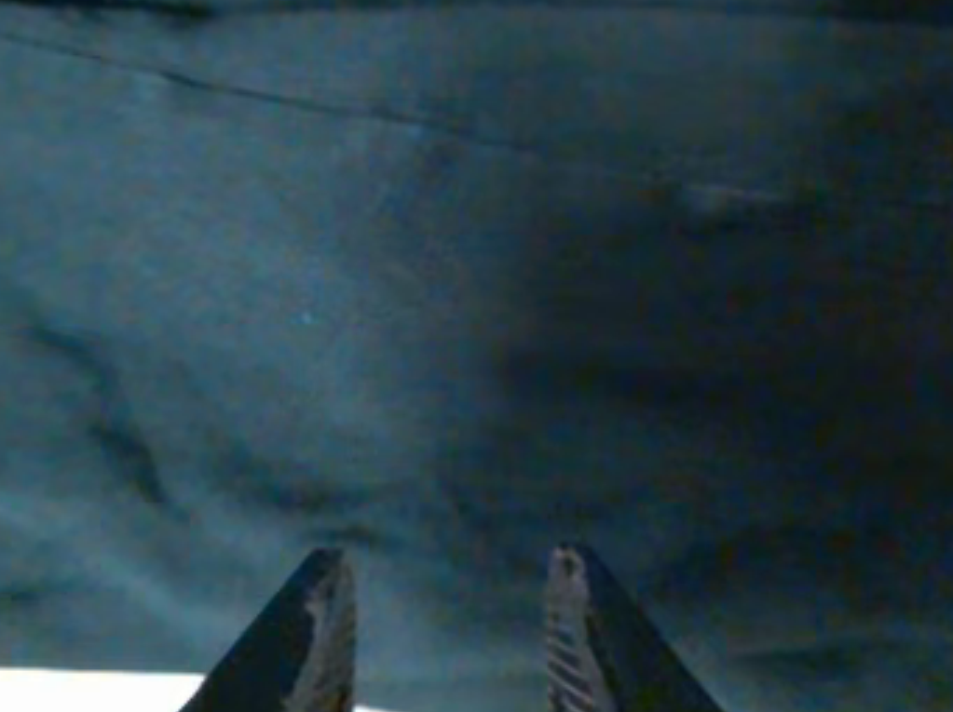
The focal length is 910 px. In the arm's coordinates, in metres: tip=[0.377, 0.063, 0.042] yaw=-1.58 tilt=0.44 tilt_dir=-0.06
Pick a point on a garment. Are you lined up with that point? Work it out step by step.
Garment: pixel (442, 180)
Going straight down, the gripper lands at: (443, 502)
Offset right in the image ≈ 0.000 m
Offset up in the image ≈ 0.053 m
Image right, in the arm's axes = (cos(yaw), sin(yaw)) = (cos(-1.58), sin(-1.58)) = (-0.009, -1.000)
Image up, in the arm's axes = (-sin(yaw), cos(yaw)) = (1.000, -0.009)
Move = offset right × image right + offset up × image up = 0.000 × (-0.009, -1.000) + 0.053 × (1.000, -0.009) = (0.053, 0.000) m
New position = tip + move = (0.377, 0.063) + (0.053, 0.000) = (0.430, 0.063) m
Length of the move = √(0.053² + 0.000²) = 0.053 m
Lined up (within 0.02 m)? 0.053 ≥ 0.02, so no
